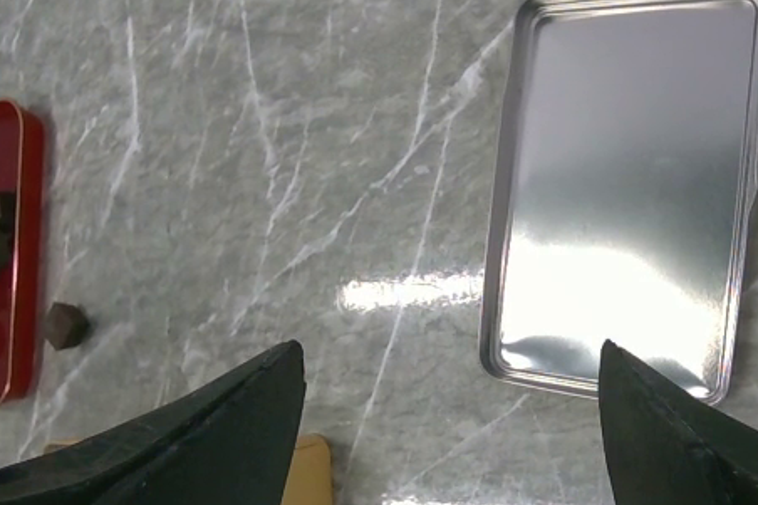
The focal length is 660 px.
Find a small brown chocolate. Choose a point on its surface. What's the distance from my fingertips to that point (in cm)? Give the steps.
Where the fingertips would meet: pixel (446, 360), depth ≈ 14.9 cm
Small brown chocolate: pixel (67, 324), depth ≈ 46.9 cm
Ahead = object depth - fingertip depth = 46.9 - 14.9 = 32.0 cm
Right of the fingertips ≈ -28.4 cm
Down from the fingertips ≈ 1.5 cm
Distance = sqrt(ahead^2 + right^2 + down^2) = sqrt(32.0^2 + (-28.4)^2 + 1.5^2) = 42.8 cm
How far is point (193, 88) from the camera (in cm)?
44.4
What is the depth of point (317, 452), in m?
0.36
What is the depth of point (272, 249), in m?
0.41
